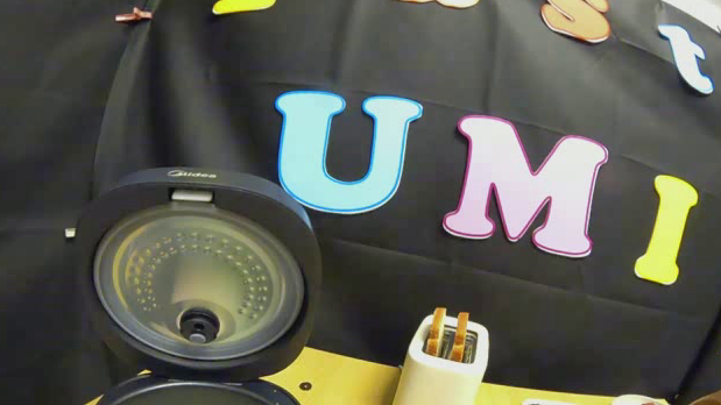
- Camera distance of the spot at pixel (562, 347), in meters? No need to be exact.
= 0.69
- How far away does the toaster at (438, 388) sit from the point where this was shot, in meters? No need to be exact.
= 0.45
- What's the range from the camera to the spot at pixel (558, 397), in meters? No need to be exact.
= 0.60
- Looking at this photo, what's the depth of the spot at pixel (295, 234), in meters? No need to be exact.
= 0.29
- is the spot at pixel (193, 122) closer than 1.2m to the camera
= Yes.
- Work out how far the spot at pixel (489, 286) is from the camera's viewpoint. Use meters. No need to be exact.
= 0.73
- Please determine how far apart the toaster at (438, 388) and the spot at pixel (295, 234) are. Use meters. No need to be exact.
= 0.35
